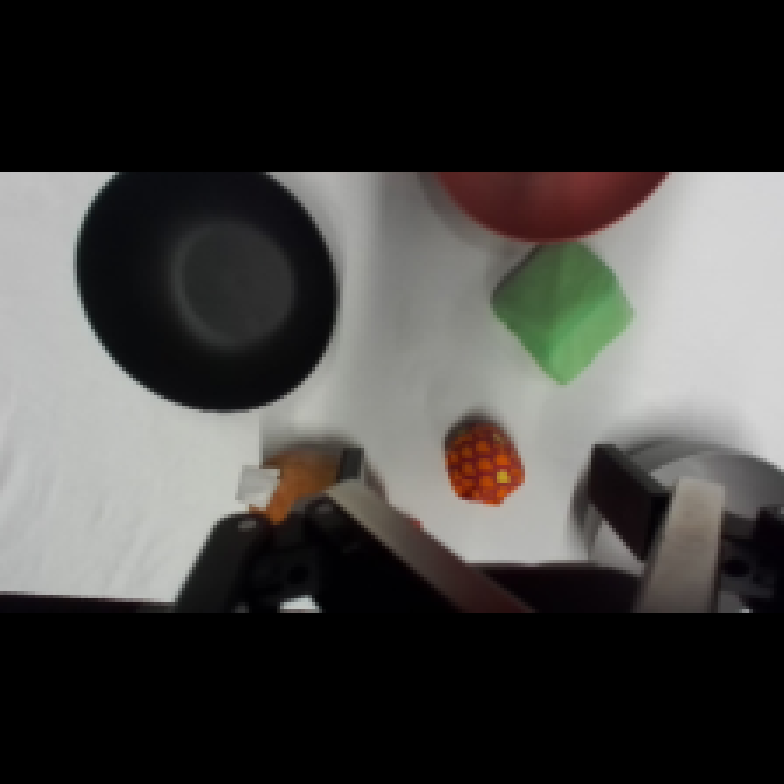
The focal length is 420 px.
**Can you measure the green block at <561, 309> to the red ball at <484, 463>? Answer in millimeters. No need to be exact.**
Roughly 134 mm in a straight line.

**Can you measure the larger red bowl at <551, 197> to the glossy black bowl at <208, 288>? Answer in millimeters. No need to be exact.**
Roughly 282 mm in a straight line.

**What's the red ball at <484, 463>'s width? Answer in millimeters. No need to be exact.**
Just about 61 mm.

